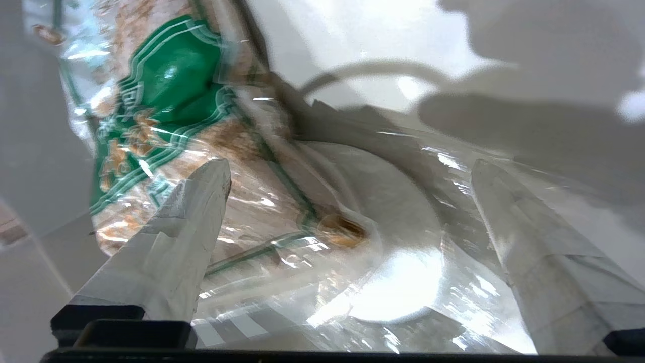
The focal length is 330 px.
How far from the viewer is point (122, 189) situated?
0.198m

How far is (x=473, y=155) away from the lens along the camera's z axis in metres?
0.155

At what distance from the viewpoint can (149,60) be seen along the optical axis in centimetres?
17.1

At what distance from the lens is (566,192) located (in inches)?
5.51

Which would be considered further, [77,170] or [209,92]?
[77,170]

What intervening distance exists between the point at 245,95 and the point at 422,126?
3.66 inches

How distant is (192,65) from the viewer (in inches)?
6.81

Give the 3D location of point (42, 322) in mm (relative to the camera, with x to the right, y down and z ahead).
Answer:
(-244, 119, 282)

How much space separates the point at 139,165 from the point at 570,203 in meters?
0.221

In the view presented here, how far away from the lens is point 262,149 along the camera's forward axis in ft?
0.566

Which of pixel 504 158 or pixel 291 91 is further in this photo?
pixel 291 91

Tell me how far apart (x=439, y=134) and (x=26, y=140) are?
36.9cm

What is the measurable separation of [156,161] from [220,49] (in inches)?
2.84

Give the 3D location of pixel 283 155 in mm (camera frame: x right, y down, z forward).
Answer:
(-21, -16, 173)

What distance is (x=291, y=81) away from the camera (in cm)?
20.0

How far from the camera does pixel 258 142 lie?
6.80 inches

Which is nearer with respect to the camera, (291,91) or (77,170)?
(291,91)
